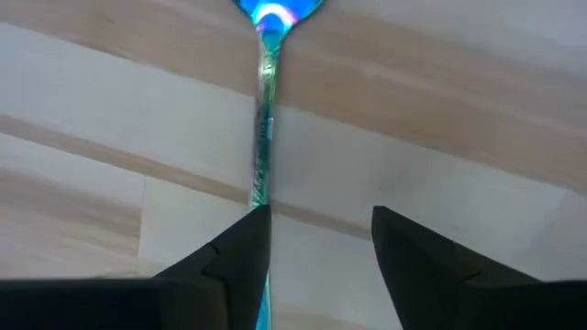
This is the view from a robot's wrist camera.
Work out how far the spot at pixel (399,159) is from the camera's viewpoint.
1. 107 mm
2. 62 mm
1. 107 mm
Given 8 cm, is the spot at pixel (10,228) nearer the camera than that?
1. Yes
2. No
2. No
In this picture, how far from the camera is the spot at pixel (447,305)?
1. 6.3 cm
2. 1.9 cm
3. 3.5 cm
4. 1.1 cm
1. 6.3 cm
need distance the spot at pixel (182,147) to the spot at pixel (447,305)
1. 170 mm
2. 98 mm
2. 98 mm
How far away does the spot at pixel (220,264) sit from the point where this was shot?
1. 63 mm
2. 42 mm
1. 63 mm
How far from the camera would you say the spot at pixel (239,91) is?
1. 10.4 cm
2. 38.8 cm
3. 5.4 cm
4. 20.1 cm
1. 10.4 cm
